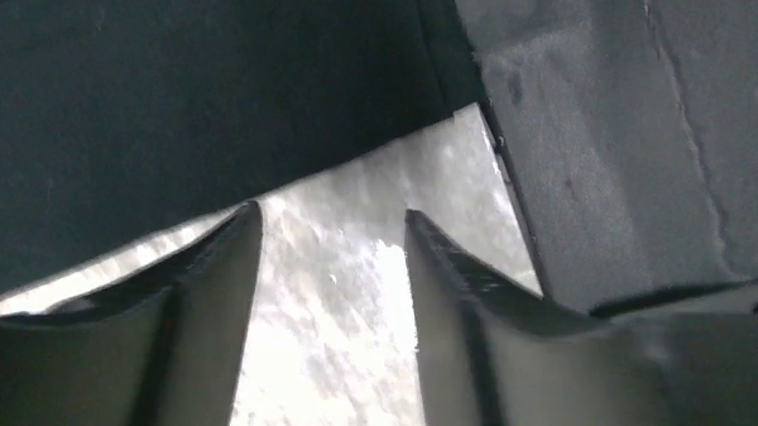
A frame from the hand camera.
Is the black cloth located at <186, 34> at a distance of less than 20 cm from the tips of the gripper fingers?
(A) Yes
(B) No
(A)
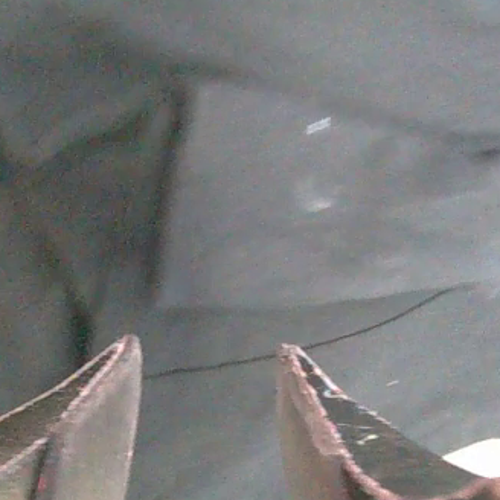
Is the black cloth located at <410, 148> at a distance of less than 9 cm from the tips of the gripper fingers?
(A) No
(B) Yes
(A)
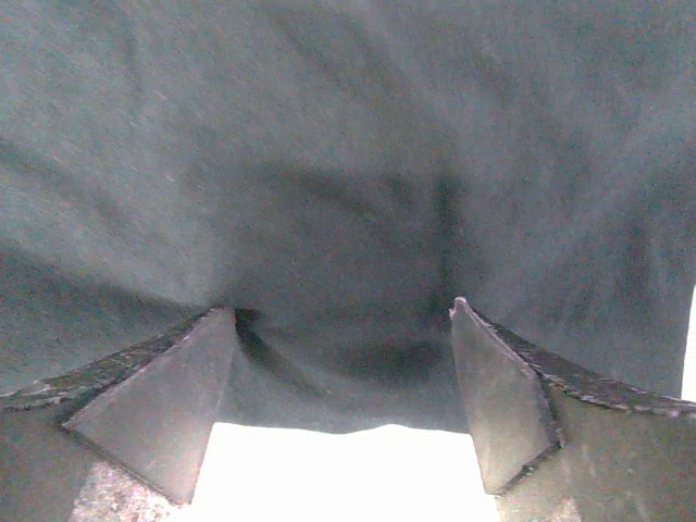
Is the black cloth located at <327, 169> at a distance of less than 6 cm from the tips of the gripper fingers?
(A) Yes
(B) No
(A)
